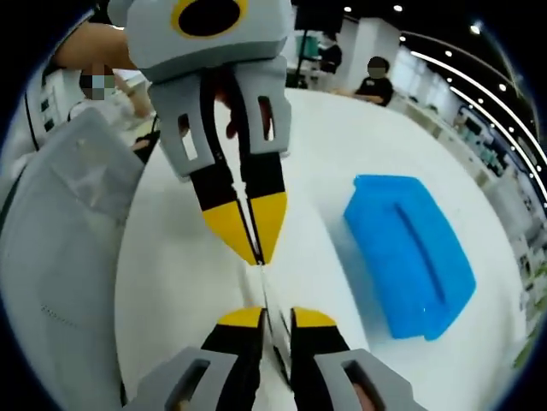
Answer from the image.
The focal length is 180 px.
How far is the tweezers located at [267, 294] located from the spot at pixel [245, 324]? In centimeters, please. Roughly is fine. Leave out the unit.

7

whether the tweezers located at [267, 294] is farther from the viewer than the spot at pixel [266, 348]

yep

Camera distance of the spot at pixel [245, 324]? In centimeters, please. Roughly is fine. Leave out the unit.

8

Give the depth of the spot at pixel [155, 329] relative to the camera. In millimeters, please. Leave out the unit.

108

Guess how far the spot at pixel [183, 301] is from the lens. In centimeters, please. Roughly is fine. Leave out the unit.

13

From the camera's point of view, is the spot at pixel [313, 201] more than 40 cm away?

nope

